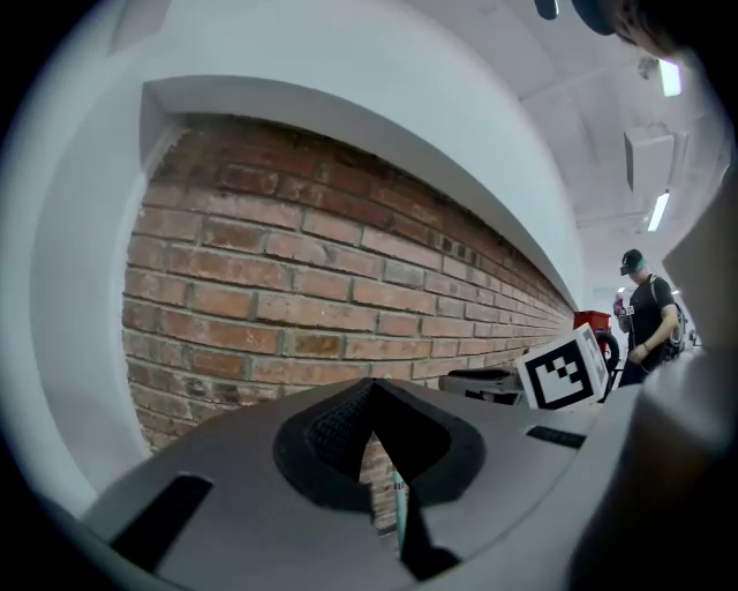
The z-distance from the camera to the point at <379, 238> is 37.0 cm.
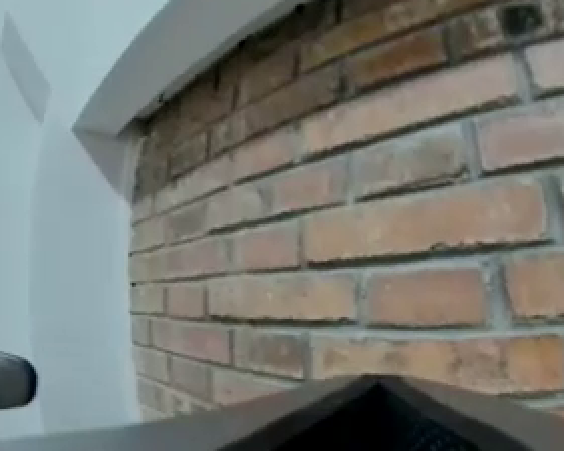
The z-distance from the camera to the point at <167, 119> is 60.0 cm.
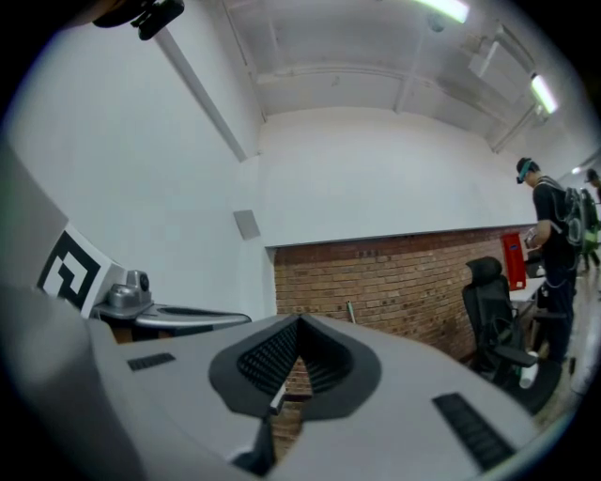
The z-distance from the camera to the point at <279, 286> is 113.3 cm.
